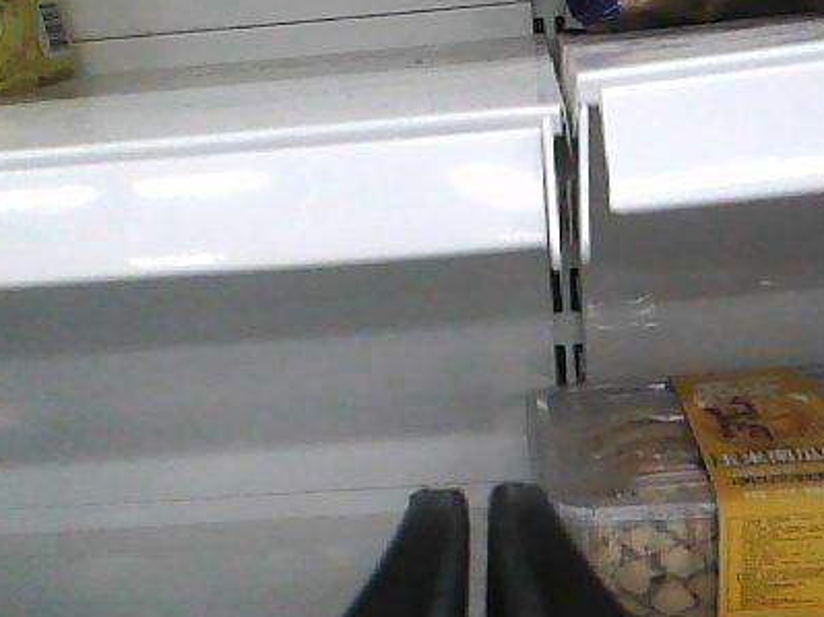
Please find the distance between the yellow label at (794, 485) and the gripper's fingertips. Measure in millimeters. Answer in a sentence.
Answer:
The Euclidean distance from the gripper fingertips to the yellow label at (794, 485) is 388 mm.
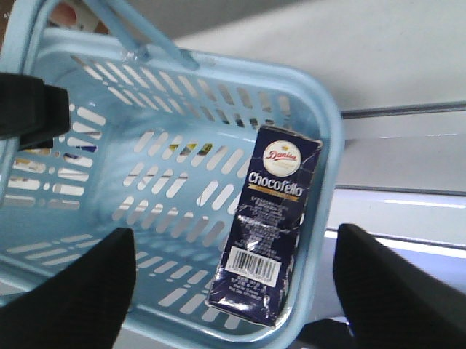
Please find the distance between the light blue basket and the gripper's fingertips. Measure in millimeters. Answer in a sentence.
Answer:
The Euclidean distance from the gripper fingertips to the light blue basket is 316 mm.
